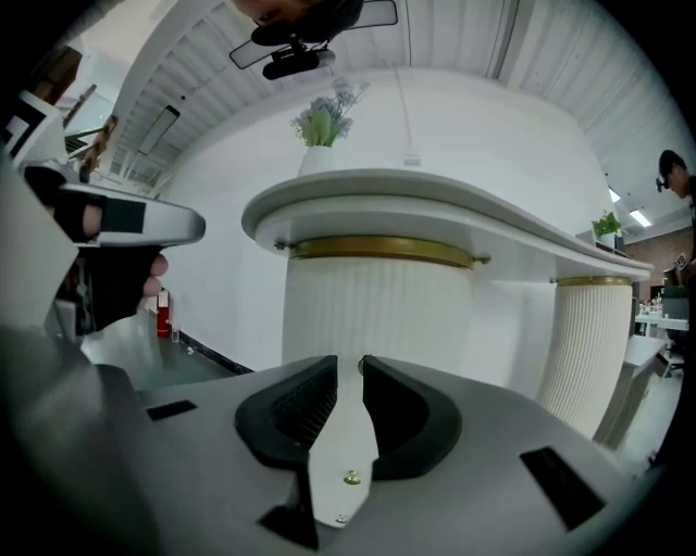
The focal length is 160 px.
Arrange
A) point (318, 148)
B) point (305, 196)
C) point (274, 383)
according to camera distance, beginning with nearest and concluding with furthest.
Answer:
1. point (274, 383)
2. point (305, 196)
3. point (318, 148)

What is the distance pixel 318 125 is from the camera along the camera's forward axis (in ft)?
0.78

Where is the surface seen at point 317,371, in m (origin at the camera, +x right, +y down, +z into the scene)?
(-0.018, 0.055, 0.086)

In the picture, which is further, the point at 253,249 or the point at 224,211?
the point at 224,211

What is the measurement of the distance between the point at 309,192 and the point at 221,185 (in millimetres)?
1534

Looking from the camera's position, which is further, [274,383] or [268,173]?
[268,173]

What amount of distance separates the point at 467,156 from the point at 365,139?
57.0 centimetres

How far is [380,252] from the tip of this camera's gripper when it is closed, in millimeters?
104

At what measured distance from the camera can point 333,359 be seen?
0.10 meters

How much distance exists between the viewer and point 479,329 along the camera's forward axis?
55.4cm

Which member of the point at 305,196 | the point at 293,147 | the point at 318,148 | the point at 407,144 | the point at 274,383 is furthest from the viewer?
the point at 293,147

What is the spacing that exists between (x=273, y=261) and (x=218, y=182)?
3.372 feet

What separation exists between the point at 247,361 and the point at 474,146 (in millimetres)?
1822

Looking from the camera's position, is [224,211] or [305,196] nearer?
[305,196]

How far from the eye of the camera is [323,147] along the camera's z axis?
0.853 ft

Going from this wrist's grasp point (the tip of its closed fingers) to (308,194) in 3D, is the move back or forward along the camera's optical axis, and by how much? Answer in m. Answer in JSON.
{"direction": "forward", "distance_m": 0.025}

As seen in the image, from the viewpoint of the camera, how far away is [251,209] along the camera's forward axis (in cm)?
16.1

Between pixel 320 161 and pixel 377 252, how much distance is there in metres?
0.22

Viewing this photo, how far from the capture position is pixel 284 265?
82.6 centimetres

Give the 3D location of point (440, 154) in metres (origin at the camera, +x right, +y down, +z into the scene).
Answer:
(0.487, -0.644, 0.682)

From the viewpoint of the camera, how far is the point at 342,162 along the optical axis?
2.635ft

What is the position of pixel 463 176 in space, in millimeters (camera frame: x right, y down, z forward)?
(578, -503, 649)

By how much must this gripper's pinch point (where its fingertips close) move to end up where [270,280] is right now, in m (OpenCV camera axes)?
(-0.415, -0.030, 0.732)

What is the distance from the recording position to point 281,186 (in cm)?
12.6

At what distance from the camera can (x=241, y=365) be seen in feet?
2.77

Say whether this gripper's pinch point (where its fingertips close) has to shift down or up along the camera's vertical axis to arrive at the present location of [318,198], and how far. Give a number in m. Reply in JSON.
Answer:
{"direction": "up", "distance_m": 0.121}

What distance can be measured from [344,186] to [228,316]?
1129mm
